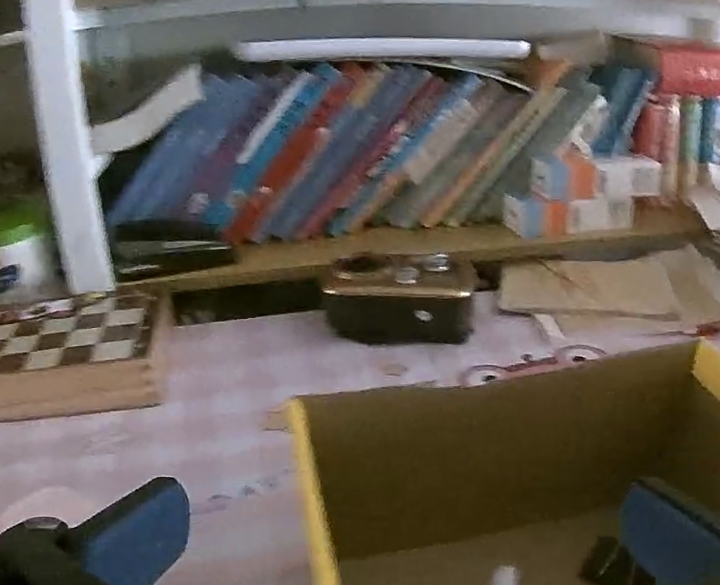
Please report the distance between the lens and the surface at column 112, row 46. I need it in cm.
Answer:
It's about 79.0 cm away.
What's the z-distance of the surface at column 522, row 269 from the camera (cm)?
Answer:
I'd estimate 72.2 cm.
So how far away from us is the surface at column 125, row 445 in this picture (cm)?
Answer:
I'd estimate 48.3 cm.
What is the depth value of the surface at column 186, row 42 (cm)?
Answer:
77.7 cm from the camera.
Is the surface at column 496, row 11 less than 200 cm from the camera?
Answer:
yes
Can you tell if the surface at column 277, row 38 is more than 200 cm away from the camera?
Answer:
no
